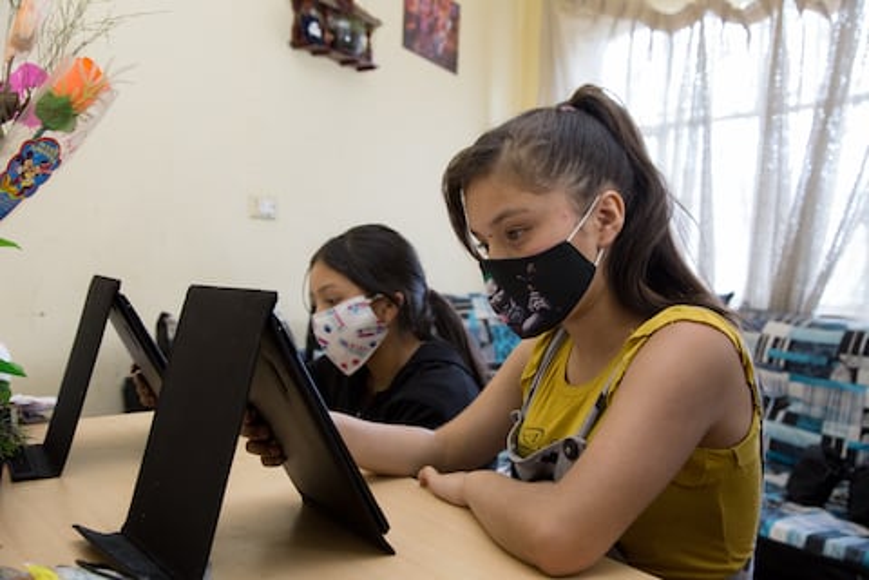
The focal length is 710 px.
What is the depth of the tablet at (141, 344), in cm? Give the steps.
Endpoints: (113, 300), (162, 380)
Physical size ≈ 14.1 cm
Size in pixels = √((162 − 113)² + (380 − 300)²) = 94 px
Distance from the camera = focal length × physical size ÷ size in pixels = 710 × 14.1 ÷ 94 = 106.5 cm
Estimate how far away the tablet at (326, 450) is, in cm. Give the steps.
Endpoints: (265, 324), (392, 554)
Physical size ≈ 25.8 cm
Size in pixels = √((392 − 265)² + (554 − 324)²) = 263 px
Distance from the camera = focal length × physical size ÷ size in pixels = 710 × 25.8 ÷ 263 = 69.7 cm
